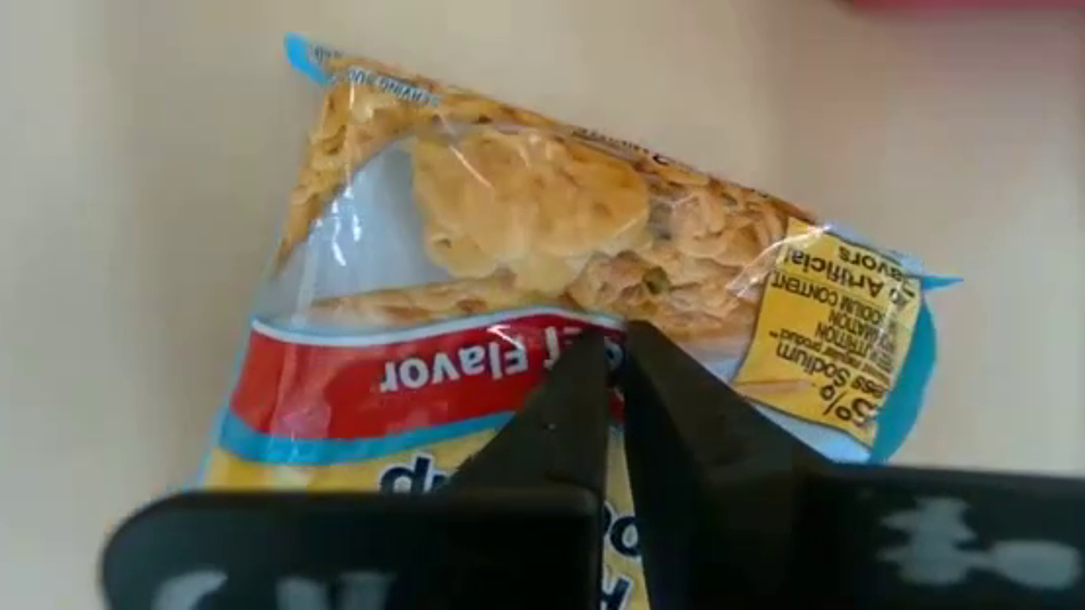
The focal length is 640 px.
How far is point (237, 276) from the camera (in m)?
0.120
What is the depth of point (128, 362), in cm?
11.7
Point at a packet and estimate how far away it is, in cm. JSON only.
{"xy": [495, 231], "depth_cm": 10.2}
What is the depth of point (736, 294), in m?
0.110
